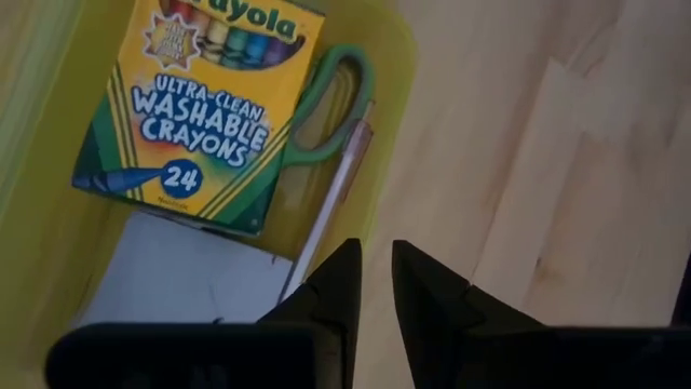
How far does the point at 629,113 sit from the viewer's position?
27.0 cm

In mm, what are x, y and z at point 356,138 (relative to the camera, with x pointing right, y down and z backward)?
(5, -32, -193)

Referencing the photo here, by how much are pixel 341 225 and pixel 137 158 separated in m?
0.104

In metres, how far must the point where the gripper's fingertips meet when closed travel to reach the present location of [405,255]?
0.019

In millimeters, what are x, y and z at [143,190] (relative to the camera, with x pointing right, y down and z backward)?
(-80, -3, -135)

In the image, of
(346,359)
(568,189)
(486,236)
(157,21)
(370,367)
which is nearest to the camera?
(346,359)

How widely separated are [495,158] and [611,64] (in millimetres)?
132

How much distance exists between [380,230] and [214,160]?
0.103m

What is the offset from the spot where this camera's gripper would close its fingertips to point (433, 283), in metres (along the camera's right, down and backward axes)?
(0.008, -0.001, 0.035)

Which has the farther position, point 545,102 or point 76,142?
point 545,102

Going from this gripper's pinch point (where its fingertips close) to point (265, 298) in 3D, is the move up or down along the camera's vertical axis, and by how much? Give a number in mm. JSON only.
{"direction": "down", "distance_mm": 32}

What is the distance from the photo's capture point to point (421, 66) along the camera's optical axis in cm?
21.3

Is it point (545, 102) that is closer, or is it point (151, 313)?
point (151, 313)

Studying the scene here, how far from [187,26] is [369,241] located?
0.451 ft

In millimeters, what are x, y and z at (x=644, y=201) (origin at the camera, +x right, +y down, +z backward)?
(236, 3, -276)

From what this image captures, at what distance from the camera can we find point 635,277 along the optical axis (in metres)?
0.274

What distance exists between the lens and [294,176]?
188 mm

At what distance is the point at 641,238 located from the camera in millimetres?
276

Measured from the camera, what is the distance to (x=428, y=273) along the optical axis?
0.262ft

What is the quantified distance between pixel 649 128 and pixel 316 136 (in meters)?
0.274

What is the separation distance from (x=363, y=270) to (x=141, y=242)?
113 millimetres

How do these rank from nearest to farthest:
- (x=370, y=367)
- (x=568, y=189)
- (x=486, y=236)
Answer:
(x=370, y=367) → (x=486, y=236) → (x=568, y=189)

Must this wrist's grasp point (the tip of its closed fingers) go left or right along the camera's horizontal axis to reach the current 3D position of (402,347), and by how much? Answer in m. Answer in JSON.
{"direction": "right", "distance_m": 0.023}

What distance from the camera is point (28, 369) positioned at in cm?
15.0

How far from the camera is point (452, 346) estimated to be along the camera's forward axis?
6.0 cm

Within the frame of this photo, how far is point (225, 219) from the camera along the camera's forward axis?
14.2 cm
